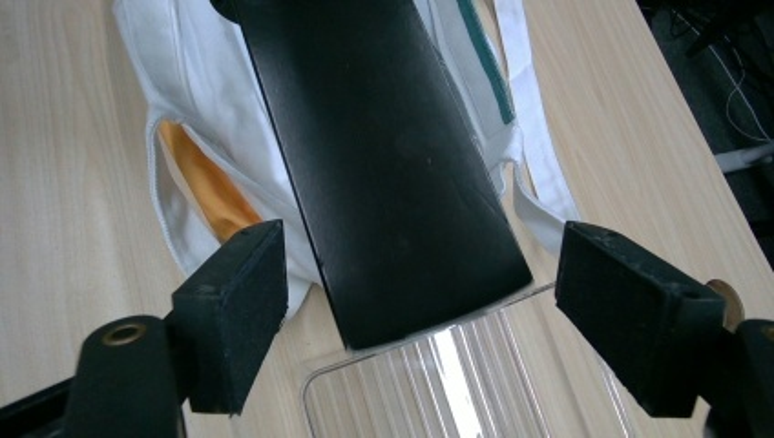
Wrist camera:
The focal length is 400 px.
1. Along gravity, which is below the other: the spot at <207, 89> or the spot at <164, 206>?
The spot at <207, 89>.
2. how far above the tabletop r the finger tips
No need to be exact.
6 in.
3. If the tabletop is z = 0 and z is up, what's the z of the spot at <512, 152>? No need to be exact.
4 in.
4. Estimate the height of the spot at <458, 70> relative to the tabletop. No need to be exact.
3 in.
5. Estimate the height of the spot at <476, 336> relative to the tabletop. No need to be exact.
0 in.
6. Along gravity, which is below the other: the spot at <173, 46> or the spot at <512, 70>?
The spot at <512, 70>.
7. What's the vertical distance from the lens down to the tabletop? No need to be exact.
10 in.
